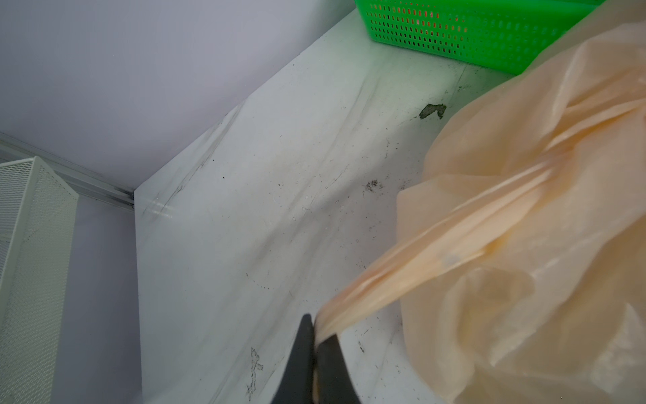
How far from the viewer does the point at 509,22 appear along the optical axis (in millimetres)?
214

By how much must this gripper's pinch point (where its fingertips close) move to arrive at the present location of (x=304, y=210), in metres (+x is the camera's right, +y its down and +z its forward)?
(-0.017, -0.037, 0.222)

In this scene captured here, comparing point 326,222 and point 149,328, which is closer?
point 326,222

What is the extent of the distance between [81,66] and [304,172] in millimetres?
366

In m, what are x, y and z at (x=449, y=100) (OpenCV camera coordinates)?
(0.170, -0.119, 0.292)

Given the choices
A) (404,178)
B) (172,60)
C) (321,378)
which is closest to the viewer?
(321,378)

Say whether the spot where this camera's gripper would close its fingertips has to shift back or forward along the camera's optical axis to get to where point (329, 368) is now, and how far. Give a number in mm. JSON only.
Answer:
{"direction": "back", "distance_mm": 28}

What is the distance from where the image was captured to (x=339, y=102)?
14.20 inches

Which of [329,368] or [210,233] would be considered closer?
[329,368]

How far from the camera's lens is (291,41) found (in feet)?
1.438

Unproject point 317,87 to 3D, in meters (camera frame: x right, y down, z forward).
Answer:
(0.001, -0.181, 0.392)

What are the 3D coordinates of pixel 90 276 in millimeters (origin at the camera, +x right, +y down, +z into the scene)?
(-376, 120, 376)

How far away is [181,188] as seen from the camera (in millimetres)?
435

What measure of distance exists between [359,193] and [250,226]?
16.7 centimetres

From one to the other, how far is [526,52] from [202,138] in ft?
1.664

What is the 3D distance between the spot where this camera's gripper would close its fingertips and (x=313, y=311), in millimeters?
184

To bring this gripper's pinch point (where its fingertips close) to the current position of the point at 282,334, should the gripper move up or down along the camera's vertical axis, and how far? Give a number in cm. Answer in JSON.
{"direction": "down", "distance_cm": 9.8}

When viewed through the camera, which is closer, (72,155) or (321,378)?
(321,378)

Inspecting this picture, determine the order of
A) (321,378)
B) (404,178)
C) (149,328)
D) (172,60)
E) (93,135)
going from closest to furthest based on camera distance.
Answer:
(321,378)
(404,178)
(149,328)
(172,60)
(93,135)

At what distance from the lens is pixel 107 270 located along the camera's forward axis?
1.324 feet

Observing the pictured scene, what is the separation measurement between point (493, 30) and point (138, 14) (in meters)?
0.456

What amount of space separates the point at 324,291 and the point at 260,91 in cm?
37.1

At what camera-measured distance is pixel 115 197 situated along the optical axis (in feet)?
1.592

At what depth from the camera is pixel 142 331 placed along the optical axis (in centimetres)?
35.1

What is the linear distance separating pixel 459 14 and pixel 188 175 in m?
0.470

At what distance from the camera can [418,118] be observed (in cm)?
30.0

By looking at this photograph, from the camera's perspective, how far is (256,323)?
0.935 feet
